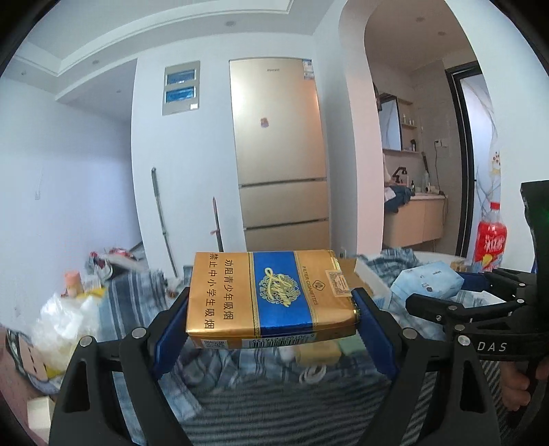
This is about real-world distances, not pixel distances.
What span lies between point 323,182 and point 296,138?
0.304m

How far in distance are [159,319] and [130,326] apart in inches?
4.75

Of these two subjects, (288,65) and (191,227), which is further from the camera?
(191,227)

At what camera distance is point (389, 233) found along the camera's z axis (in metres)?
1.521

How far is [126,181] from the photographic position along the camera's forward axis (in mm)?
2962

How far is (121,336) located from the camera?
0.439 ft

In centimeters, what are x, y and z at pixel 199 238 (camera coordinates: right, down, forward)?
(-63.1, 6.0, 170.7)

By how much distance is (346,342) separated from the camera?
0.249 m

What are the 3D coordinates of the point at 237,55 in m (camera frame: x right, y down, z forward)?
(-0.330, -1.557, 1.363)

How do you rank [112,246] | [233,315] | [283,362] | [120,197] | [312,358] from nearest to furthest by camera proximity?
[233,315], [312,358], [283,362], [112,246], [120,197]

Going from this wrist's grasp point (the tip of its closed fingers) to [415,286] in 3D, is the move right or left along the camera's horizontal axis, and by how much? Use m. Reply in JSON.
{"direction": "right", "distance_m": 0.121}

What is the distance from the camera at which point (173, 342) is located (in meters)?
0.073

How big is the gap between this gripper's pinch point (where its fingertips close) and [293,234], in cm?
114.5

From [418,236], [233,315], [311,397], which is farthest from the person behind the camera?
[418,236]

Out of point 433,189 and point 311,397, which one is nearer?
point 311,397

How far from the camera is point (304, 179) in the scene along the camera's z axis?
120.4 centimetres

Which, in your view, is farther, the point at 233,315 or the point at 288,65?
the point at 288,65

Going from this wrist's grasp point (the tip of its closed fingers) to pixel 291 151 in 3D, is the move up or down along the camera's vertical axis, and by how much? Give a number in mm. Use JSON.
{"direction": "up", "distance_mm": 494}

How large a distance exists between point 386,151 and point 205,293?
2145 millimetres

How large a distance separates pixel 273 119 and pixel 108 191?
2977mm

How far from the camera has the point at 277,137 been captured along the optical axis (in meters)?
1.123

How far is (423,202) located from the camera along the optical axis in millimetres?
1433

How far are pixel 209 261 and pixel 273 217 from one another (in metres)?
1.125

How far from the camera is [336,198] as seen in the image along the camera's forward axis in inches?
67.03

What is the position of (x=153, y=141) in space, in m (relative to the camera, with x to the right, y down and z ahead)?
(-1.018, -0.760, 1.446)

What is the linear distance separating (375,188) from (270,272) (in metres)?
1.484

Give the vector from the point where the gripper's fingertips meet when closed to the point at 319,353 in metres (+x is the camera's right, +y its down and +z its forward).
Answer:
(0.057, 0.119, 0.098)
